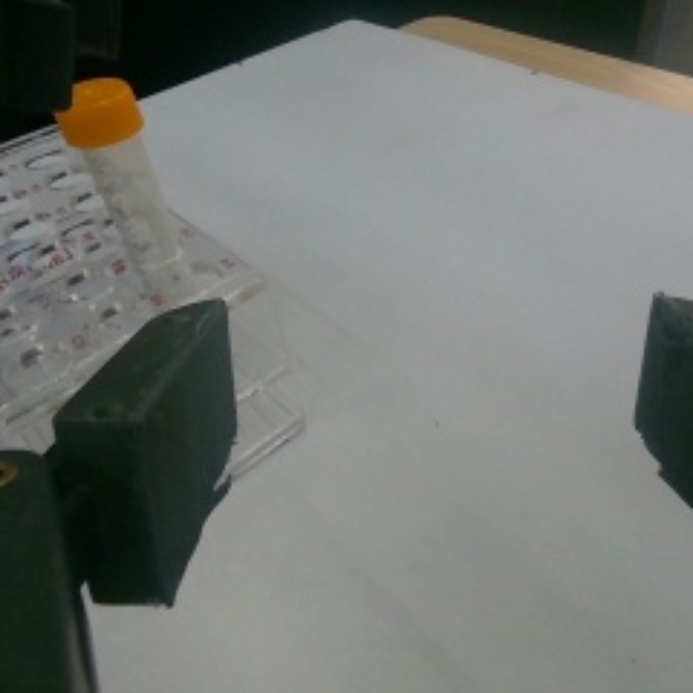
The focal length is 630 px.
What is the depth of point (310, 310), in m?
0.28
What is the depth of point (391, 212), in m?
0.33
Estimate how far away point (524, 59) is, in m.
0.52
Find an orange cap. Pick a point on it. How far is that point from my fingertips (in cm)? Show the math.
Where the fingertips would meet: pixel (441, 383), depth: about 11.2 cm
Orange cap: pixel (102, 122), depth: about 16.3 cm
Ahead = object depth - fingertip depth = 16.3 - 11.2 = 5.1 cm
Right of the fingertips: about -8.4 cm
Down from the fingertips: about -6.5 cm
Total distance = sqrt(ahead^2 + right^2 + down^2) = sqrt(5.1^2 + (-8.4)^2 + (-6.5)^2) = 11.8 cm
